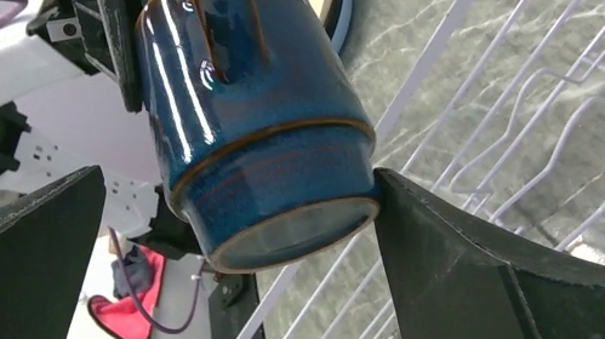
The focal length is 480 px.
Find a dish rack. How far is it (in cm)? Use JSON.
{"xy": [553, 97], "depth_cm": 31.2}
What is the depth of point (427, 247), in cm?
10.0
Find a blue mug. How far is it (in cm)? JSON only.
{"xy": [262, 130], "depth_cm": 11.6}
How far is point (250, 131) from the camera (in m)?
0.116
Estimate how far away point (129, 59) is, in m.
0.157
